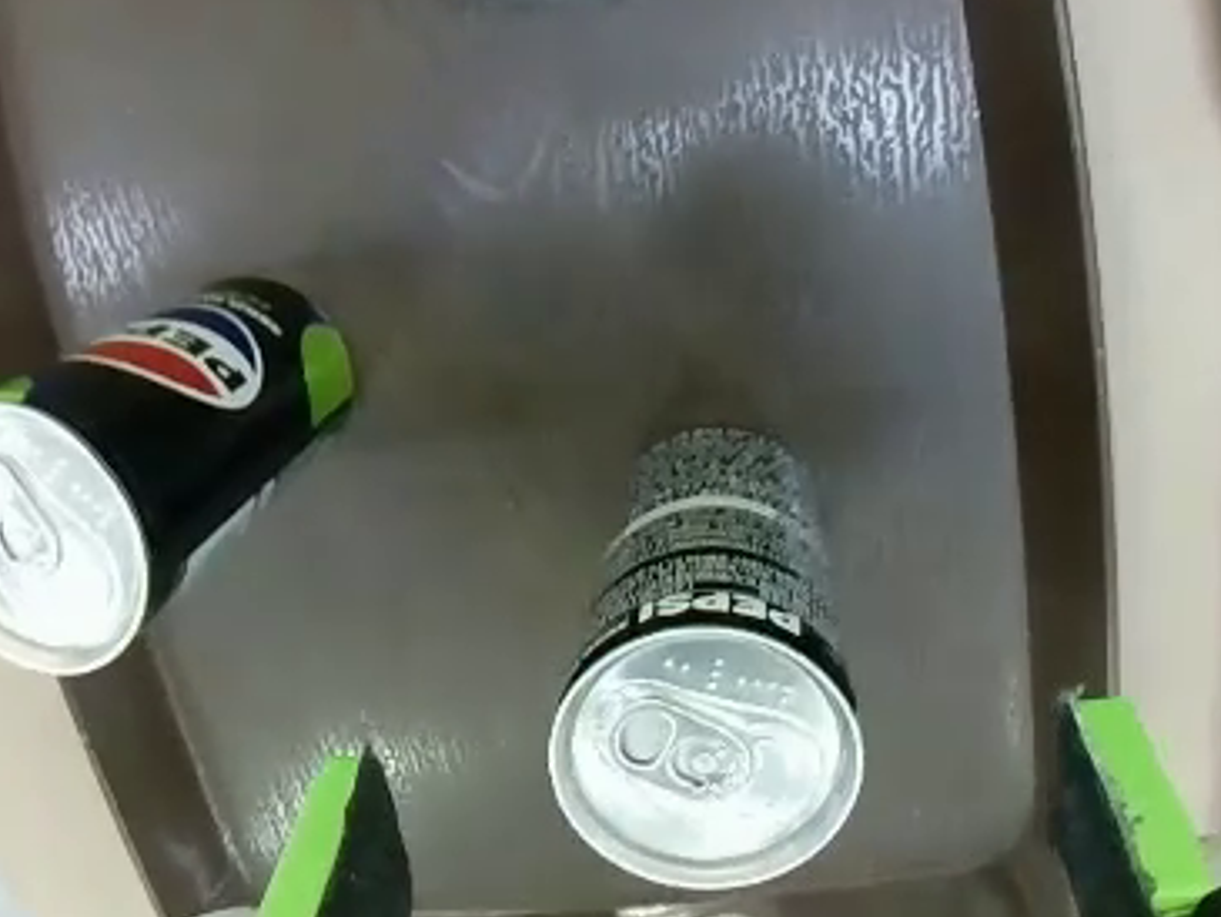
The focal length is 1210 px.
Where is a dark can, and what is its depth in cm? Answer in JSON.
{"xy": [704, 727], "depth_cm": 19.1}
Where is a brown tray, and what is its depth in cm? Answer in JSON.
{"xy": [764, 189], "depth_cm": 28.4}
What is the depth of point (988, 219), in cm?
28.1
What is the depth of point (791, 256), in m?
0.288
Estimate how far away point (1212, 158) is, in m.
0.273
